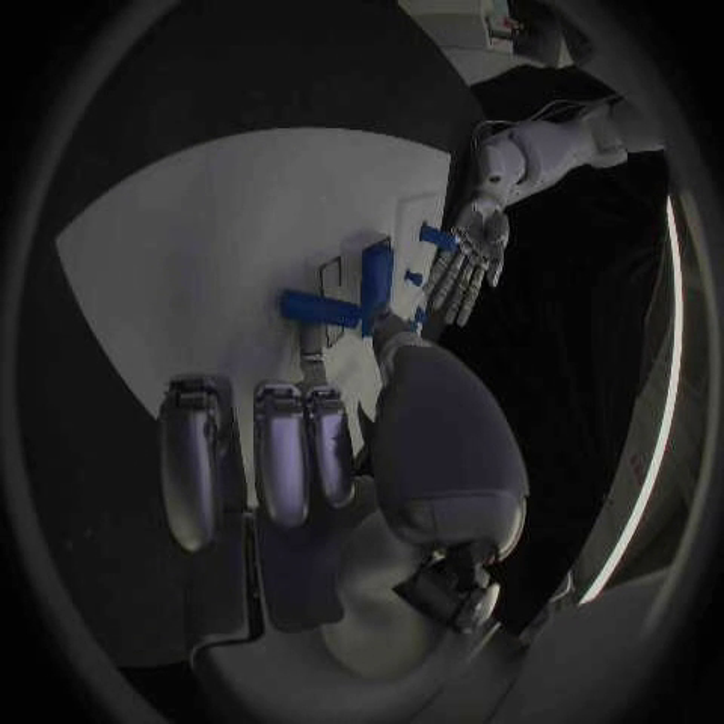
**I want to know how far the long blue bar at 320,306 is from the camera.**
around 0.13 m

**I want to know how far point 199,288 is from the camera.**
around 0.09 m

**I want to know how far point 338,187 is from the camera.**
around 0.13 m

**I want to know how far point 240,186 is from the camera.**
around 0.08 m

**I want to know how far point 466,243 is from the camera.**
around 0.29 m

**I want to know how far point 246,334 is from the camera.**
around 0.12 m

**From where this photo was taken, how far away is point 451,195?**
around 0.33 m

